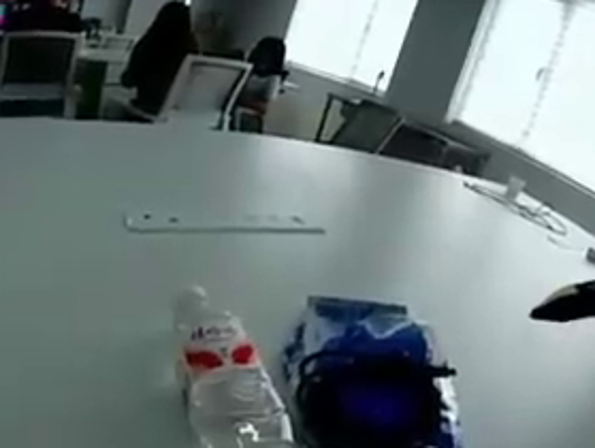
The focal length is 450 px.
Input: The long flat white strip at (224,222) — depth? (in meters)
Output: 0.6
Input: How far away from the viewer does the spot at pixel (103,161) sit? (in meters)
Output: 0.7
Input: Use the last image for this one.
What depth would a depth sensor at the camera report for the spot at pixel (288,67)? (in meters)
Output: 4.5
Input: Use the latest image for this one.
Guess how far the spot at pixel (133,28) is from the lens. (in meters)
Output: 5.3
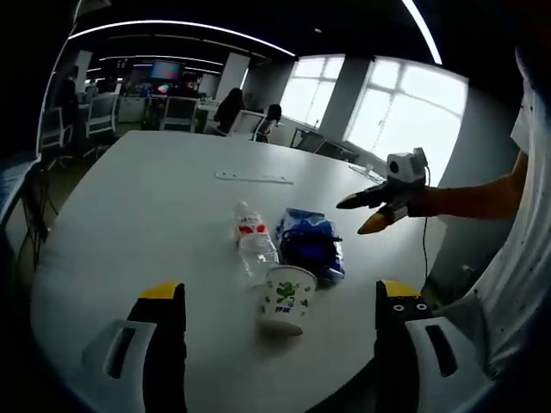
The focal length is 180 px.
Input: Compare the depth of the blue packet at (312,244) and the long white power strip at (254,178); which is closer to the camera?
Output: blue packet
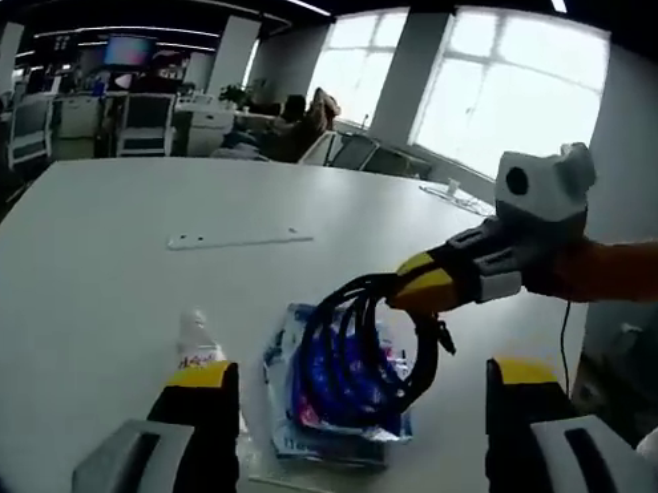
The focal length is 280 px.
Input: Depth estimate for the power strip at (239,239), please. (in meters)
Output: 0.5
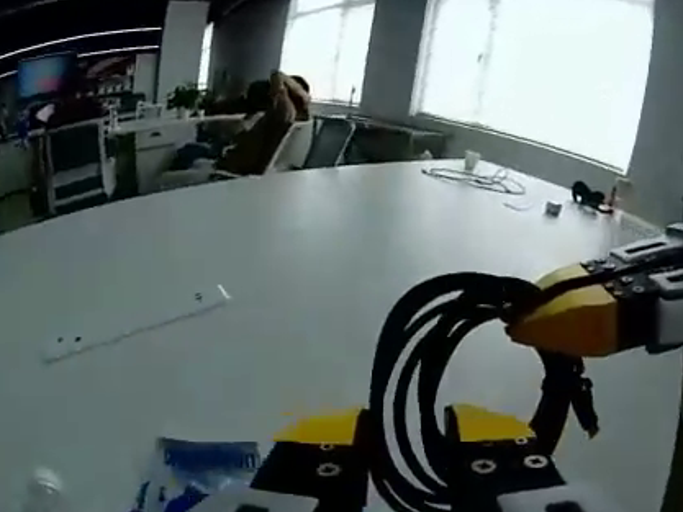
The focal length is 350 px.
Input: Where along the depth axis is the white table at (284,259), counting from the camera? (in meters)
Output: 0.6
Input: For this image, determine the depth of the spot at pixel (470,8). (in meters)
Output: 2.0
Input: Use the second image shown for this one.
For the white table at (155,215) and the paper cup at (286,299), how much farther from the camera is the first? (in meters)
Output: 0.1
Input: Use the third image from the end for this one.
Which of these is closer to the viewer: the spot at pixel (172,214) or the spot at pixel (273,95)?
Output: spot at pixel (172,214)
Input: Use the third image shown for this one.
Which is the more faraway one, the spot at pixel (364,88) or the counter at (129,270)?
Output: spot at pixel (364,88)
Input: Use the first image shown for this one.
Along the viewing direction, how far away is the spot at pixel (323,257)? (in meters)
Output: 0.6
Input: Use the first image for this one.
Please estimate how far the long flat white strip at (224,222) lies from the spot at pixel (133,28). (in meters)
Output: 5.7
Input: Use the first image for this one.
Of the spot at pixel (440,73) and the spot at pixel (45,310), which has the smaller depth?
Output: spot at pixel (45,310)
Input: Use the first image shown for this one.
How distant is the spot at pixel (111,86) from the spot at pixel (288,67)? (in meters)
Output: 2.1
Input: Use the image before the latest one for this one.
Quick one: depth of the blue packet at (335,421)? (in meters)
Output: 0.2
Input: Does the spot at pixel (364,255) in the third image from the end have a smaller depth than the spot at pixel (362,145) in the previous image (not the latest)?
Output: yep
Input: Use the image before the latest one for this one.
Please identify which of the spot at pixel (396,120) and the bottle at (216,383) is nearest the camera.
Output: bottle at (216,383)
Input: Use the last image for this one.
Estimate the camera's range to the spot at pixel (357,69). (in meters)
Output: 3.1
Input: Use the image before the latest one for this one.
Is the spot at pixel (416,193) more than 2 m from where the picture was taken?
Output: nope
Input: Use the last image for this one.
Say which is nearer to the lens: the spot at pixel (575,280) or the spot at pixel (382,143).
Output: spot at pixel (575,280)
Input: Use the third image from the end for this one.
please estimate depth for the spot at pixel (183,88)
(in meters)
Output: 1.9
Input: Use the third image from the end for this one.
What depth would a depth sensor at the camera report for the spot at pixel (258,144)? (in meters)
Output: 1.1
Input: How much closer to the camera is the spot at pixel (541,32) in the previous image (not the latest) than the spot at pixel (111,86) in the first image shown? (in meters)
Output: 1.5
